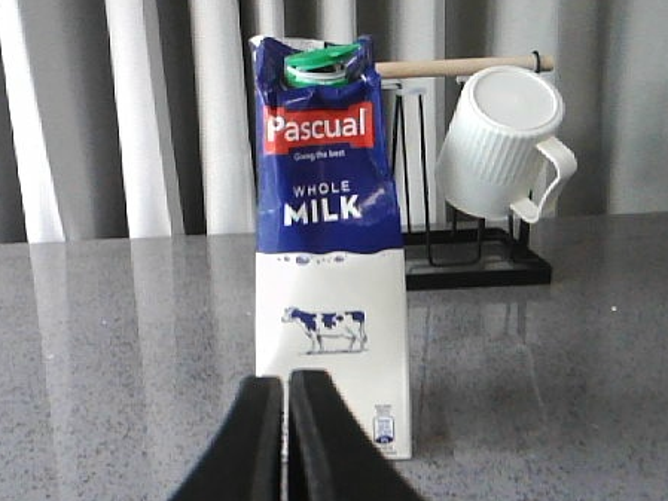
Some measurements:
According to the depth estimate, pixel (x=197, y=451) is 372 millimeters from the camera.
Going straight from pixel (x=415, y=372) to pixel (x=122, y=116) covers 446 millimeters.
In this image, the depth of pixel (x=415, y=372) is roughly 459 millimeters.
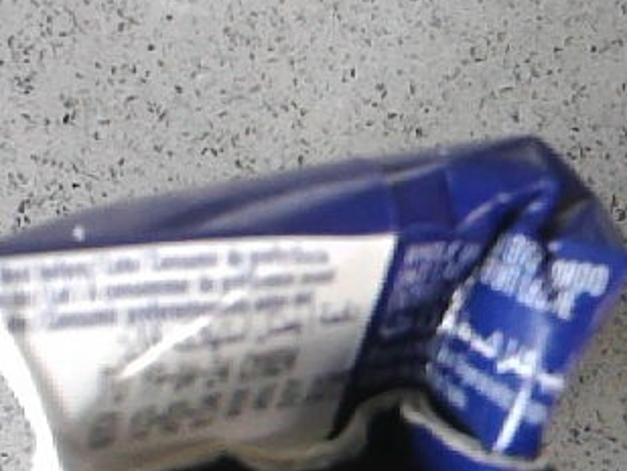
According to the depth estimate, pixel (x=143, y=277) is 77 millimeters from the camera.
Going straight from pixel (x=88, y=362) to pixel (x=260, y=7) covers 246 millimeters.
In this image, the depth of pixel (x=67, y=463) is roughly 82 millimeters.
